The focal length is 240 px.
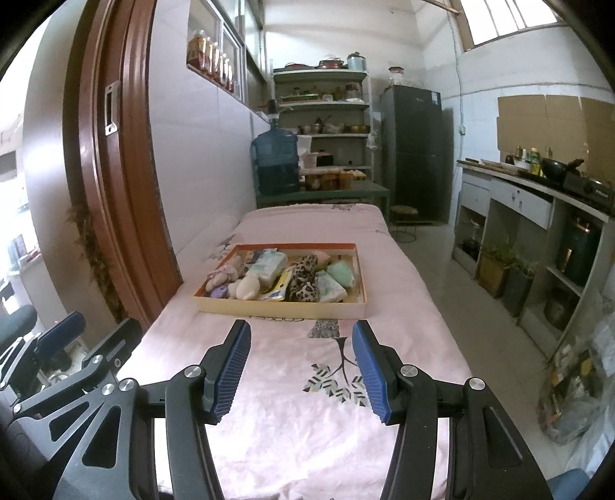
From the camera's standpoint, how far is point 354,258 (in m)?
0.54

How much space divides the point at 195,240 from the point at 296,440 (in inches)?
21.36

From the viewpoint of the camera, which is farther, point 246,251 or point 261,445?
point 246,251

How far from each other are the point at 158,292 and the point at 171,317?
7.2 cm

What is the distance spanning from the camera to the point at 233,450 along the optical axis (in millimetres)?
183

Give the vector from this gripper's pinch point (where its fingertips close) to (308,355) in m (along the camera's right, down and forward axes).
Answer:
(0.005, 0.091, 0.182)

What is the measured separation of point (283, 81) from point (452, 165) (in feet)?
6.82

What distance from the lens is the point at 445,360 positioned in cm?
26.8

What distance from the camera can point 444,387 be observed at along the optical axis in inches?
2.71

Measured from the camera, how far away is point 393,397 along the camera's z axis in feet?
0.22

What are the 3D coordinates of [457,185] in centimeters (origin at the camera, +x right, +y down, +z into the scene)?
(167.4, -83.6, 208.2)

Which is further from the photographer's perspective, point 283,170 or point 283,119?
point 283,119

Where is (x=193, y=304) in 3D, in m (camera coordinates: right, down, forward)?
(-0.217, 0.082, 0.426)

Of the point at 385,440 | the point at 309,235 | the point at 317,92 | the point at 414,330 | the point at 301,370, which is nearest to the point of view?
the point at 385,440

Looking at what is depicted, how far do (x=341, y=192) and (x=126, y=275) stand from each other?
120.3 centimetres

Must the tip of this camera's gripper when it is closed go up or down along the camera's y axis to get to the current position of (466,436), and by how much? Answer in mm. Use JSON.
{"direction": "down", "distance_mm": 18}

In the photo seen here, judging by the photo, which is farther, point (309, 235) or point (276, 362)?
point (309, 235)

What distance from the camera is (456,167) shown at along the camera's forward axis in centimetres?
202.5

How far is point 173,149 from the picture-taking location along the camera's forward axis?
45.4 centimetres

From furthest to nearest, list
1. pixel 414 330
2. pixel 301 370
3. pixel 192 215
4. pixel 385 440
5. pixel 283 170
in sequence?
1. pixel 283 170
2. pixel 192 215
3. pixel 414 330
4. pixel 301 370
5. pixel 385 440

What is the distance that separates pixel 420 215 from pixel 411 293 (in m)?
2.26

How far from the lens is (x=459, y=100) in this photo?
63.02 inches

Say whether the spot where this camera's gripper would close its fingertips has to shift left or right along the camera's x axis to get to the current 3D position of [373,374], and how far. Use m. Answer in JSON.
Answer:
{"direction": "right", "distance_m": 0.026}

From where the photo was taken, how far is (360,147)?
2.41m

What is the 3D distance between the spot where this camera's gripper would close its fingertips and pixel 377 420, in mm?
176

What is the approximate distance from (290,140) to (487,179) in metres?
1.24

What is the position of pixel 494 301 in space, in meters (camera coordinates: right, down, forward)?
(1.173, 0.236, 1.101)
